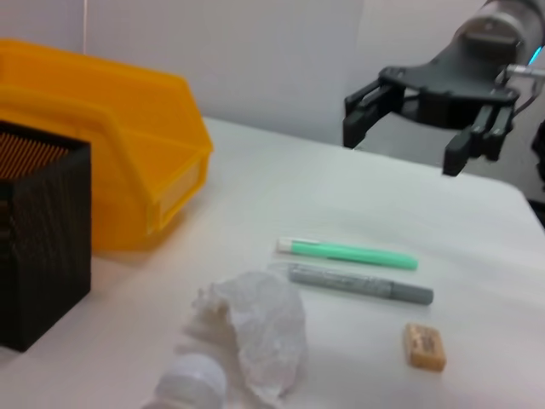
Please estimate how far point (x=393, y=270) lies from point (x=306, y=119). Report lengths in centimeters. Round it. It comes to 39 cm.
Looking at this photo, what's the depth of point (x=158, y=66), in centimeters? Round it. It's 80 cm away.
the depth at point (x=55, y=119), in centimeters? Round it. Somewhere near 36 cm.
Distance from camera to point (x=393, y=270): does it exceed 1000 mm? Nope
